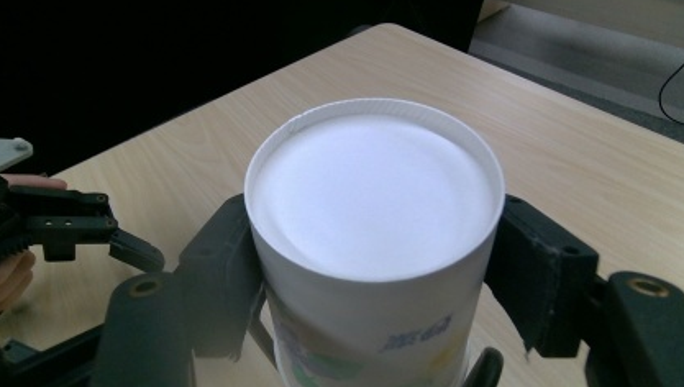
depth separation the spot at pixel (x=389, y=228) to the spot at pixel (x=214, y=113)	366 millimetres
depth reading for the spot at pixel (x=428, y=292)	64 millimetres
the spot at pixel (x=132, y=333) distance from lens	53 millimetres
measured depth of the spot at pixel (x=566, y=89)	1516 millimetres
